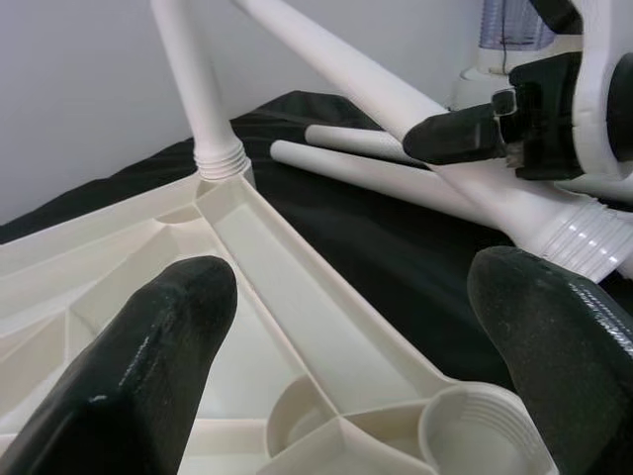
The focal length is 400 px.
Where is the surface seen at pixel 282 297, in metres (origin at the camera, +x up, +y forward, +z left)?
(-0.042, 0.274, 0.027)

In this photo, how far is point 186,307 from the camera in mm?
73

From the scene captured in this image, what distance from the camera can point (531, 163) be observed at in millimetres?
195

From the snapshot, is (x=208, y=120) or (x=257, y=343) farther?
(x=208, y=120)

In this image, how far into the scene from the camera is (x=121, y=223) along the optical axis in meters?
0.346

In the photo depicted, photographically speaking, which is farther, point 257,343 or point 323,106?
point 323,106

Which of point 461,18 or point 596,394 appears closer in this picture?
point 596,394

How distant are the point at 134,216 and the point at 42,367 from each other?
5.66 inches

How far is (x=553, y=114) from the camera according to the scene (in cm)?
17.8

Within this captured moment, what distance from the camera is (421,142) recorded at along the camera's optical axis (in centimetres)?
22.9

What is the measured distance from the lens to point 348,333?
0.239 metres

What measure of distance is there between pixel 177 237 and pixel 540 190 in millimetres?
268

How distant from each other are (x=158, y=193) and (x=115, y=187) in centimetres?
11.7

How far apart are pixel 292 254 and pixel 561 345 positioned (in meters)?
0.241

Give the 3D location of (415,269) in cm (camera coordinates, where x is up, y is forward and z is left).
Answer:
(-2.5, 29.9, -7.1)

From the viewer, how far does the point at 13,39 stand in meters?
0.390

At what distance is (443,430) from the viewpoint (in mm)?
184

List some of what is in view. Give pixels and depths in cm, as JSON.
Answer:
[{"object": "bare socket", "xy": [476, 426], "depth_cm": 18.3}]
